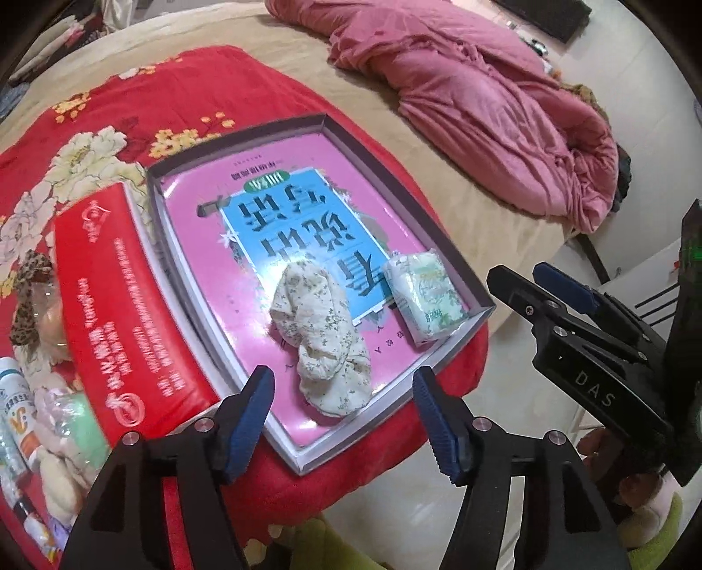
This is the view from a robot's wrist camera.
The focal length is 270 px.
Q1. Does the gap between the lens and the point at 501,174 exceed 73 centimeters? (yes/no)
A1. No.

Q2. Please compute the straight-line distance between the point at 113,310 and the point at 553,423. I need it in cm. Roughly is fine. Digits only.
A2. 141

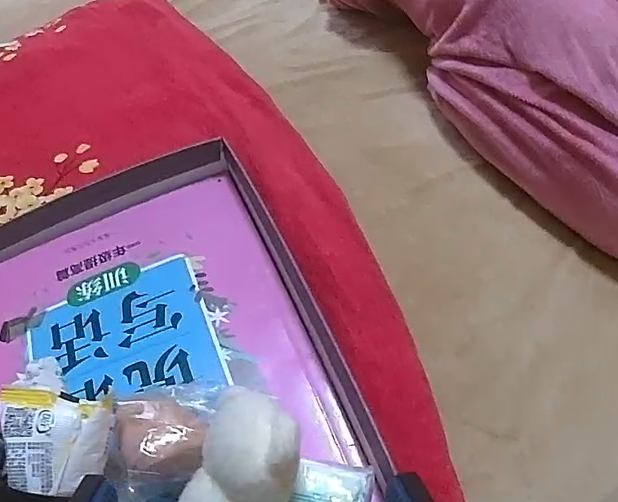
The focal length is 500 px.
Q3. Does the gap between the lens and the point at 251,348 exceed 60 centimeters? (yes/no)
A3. No.

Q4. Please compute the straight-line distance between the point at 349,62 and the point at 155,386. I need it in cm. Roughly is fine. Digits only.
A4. 36

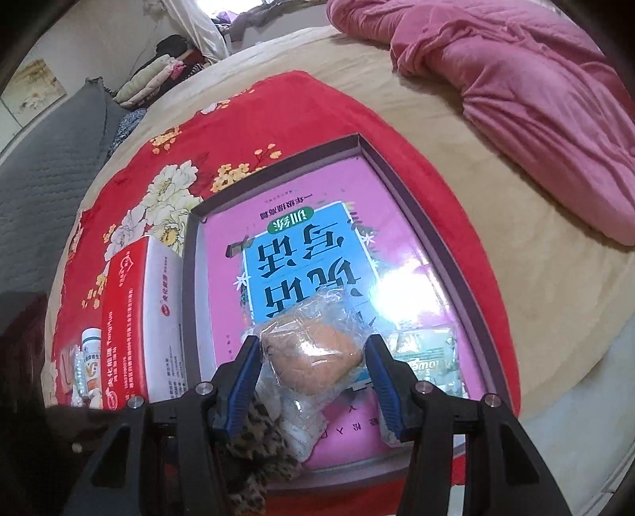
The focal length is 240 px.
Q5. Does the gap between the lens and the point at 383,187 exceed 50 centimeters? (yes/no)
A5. No.

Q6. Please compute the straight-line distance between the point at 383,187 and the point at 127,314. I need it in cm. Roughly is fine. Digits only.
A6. 27

